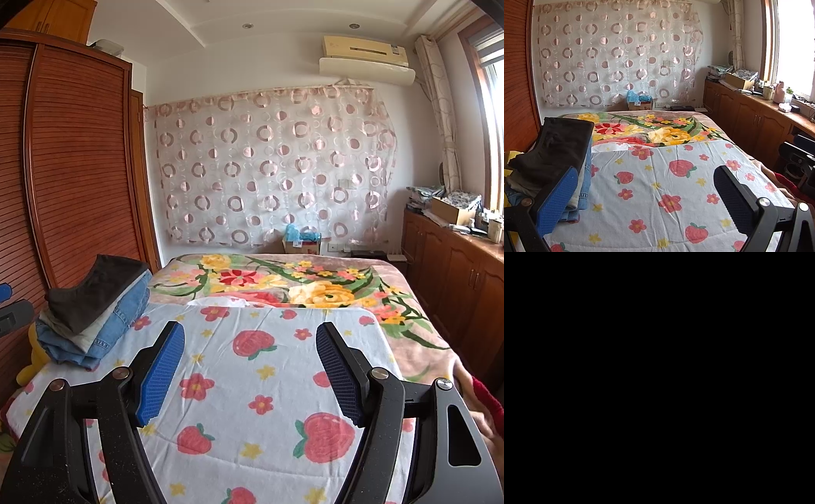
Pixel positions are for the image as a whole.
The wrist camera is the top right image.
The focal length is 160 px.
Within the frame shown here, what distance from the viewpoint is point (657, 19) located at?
1.749 m

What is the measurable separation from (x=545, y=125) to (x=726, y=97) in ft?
6.232

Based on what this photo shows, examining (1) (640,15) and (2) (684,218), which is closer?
(2) (684,218)

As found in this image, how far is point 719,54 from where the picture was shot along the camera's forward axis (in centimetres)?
212.9

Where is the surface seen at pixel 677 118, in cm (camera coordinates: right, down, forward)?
(16.3, -6.2, 145.6)

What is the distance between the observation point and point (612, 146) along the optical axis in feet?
2.775

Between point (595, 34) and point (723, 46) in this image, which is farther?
point (723, 46)

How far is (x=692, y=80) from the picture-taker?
2.180m

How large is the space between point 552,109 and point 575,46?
911 millimetres

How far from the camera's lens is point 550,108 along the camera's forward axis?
1886 mm

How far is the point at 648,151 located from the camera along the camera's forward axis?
51.7cm

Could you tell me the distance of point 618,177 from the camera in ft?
1.326

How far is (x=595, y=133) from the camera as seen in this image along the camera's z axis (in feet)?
3.654

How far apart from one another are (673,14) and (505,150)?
7.342ft

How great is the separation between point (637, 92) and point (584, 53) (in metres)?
0.851

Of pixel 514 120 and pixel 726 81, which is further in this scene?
pixel 726 81

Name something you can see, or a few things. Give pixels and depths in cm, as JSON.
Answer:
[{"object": "bed", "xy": [665, 198], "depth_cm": 35.3}]

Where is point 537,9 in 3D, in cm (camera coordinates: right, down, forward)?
(-154.4, -152.4, 124.9)
